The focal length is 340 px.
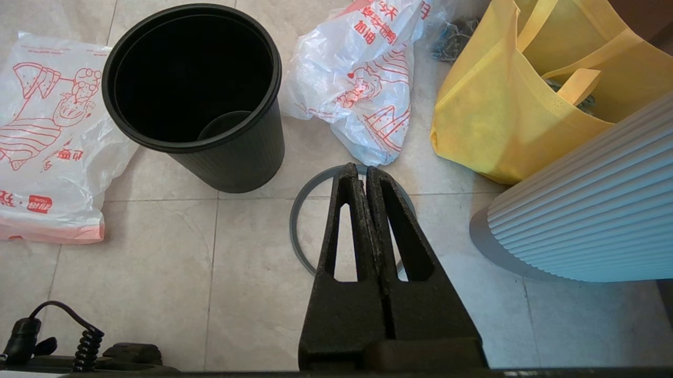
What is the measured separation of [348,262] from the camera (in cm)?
66.1

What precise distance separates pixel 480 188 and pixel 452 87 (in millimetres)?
222

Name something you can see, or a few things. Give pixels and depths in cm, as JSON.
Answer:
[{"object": "white ribbed cover", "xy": [589, 210], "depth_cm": 38.1}]

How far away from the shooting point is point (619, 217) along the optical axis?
35.5 cm

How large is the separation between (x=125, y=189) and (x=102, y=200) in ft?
0.221

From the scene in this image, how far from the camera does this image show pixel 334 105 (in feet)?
2.142

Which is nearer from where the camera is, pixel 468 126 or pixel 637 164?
pixel 637 164

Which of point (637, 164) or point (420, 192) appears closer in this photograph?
point (637, 164)

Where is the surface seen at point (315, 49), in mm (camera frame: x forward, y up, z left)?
(681, 286, 39)

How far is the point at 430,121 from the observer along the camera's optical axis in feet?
2.494

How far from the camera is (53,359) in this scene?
43.4cm

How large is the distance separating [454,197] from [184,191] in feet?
1.874

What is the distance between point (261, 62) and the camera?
0.581m

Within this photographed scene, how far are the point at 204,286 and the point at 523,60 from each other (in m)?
0.648

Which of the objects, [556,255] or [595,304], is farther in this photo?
[595,304]

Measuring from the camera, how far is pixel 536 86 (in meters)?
0.431

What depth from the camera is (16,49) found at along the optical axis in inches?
31.66

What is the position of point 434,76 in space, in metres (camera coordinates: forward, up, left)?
(0.795, 0.270, -0.234)
